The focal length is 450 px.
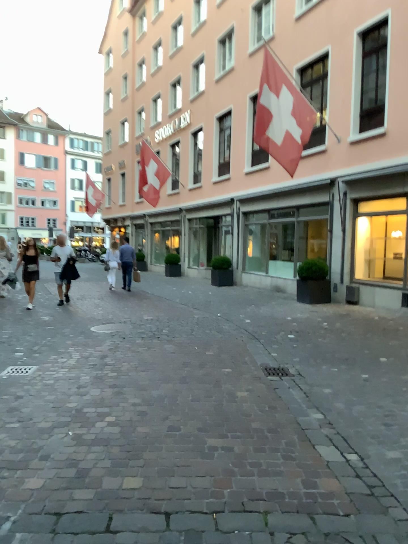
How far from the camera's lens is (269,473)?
8.71ft

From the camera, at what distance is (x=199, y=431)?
10.6 ft

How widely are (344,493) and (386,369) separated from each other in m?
2.62

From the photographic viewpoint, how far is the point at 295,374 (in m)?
4.73

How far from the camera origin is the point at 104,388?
416 cm

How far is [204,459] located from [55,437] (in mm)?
1055

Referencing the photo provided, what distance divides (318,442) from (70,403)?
2.01m

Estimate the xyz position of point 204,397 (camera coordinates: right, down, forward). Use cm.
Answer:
(1, 116, 396)

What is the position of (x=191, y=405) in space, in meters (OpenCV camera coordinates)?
(-0.10, 1.16, 3.74)

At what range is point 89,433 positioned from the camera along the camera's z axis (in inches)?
124

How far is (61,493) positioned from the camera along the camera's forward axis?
7.92 ft

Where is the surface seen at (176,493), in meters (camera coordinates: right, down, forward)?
(-0.14, 1.22, 2.43)

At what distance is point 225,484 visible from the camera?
2.52 meters

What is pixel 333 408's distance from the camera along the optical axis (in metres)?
3.77

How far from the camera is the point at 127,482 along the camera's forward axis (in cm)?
252
